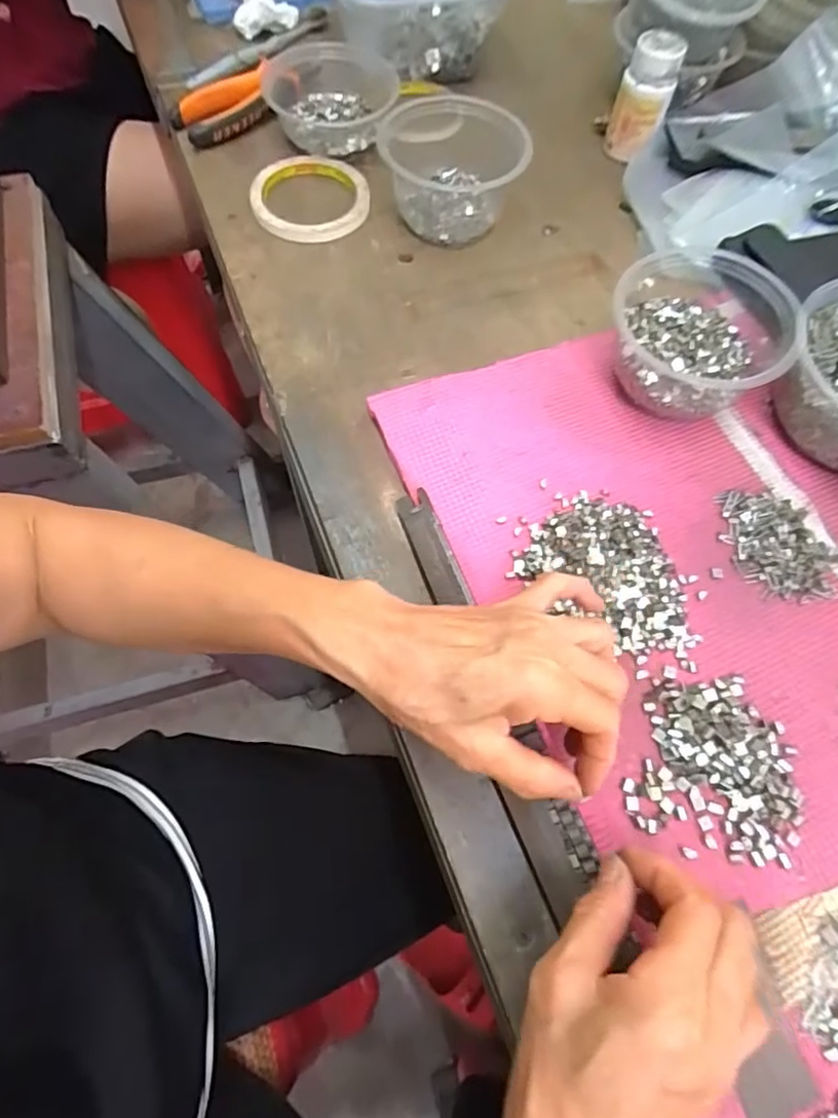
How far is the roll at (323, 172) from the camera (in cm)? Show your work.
Edge pixels: (248, 198), (370, 198)
Physical span: about 10.3 cm
Span in pixels = 370 - 248 = 122 px
Focal length: about 600 px
Distance = focal length * physical span / span in pixels = 600 * 10.3 / 122 = 50.7 cm
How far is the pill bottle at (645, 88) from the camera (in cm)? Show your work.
Edge pixels: (665, 29), (621, 163)
Physical span: about 12.0 cm
Span in pixels = sqrt((665 - 621)^2 + (163 - 29)^2) = 141 px
Distance = focal length * physical span / span in pixels = 600 * 12.0 / 141 = 51.1 cm
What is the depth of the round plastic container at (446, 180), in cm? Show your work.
Edge pixels: (376, 148), (532, 148)
Physical span: about 12.8 cm
Span in pixels = 532 - 376 = 156 px
Distance = focal length * physical span / span in pixels = 600 * 12.8 / 156 = 49.2 cm
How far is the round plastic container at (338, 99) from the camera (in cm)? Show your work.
Edge pixels: (262, 94), (399, 94)
Physical span: about 12.3 cm
Span in pixels = 399 - 262 = 137 px
Distance = focal length * physical span / span in pixels = 600 * 12.3 / 137 = 53.9 cm
